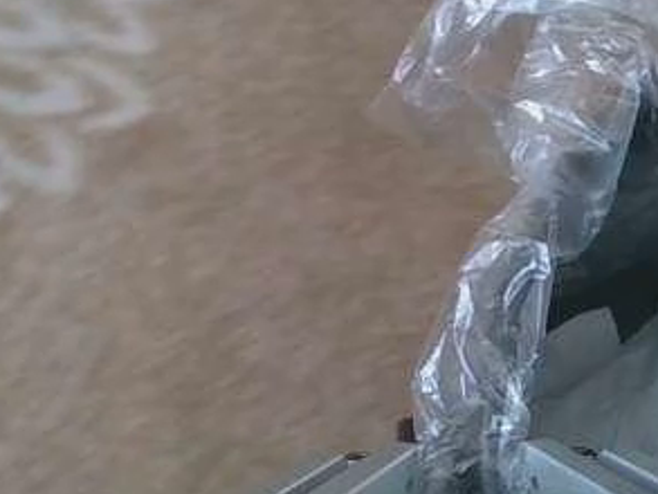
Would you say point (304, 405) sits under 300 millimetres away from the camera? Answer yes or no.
no
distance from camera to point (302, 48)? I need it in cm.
53.5 centimetres
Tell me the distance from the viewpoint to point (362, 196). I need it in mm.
496 millimetres
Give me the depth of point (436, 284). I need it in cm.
47.9 centimetres
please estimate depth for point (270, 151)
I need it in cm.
50.2 centimetres
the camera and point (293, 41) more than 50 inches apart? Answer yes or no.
no
